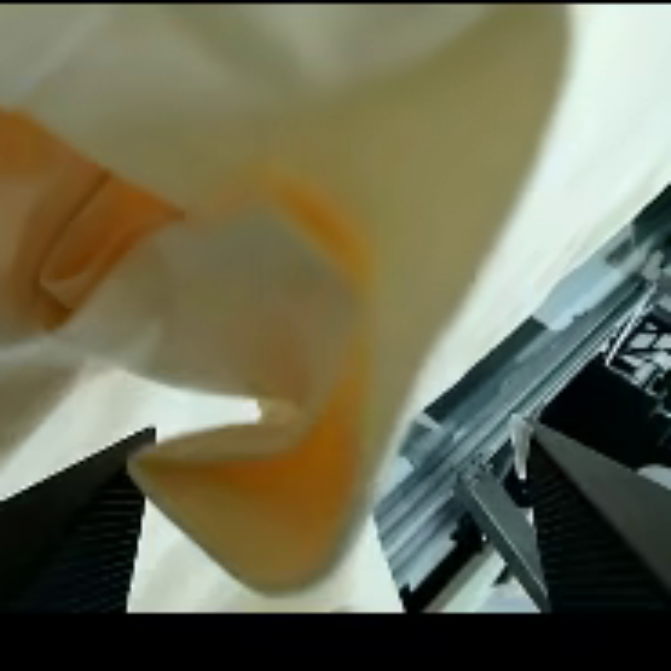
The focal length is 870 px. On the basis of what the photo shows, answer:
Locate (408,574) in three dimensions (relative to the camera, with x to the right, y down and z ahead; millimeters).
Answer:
(56, 186, 678)

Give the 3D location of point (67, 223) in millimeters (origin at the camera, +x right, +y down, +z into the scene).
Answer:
(-53, -22, 172)

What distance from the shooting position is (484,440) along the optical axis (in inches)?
26.03

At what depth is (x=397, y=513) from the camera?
0.590 meters

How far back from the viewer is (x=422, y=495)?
61.0cm

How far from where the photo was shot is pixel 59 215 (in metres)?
0.170

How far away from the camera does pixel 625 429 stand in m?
0.721

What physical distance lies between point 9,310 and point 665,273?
80.0 cm

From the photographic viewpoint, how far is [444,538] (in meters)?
0.707

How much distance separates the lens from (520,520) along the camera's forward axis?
627 mm

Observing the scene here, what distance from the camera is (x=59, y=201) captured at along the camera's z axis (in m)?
0.168

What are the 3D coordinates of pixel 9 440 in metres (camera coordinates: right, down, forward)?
(-0.073, 0.024, 0.196)

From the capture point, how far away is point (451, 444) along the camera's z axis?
2.025ft

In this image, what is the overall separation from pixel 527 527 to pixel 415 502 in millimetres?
88

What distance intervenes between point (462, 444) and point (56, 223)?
0.500 m
